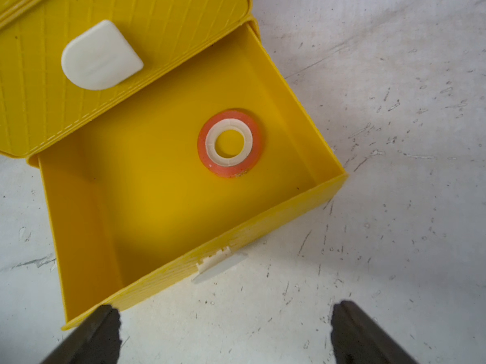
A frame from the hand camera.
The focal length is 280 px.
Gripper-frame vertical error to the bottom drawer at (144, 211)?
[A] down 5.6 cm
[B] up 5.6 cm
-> [A] down 5.6 cm
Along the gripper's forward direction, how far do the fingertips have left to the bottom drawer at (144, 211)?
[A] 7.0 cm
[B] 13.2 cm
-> [B] 13.2 cm
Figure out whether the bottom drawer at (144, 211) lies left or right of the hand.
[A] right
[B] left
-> [B] left
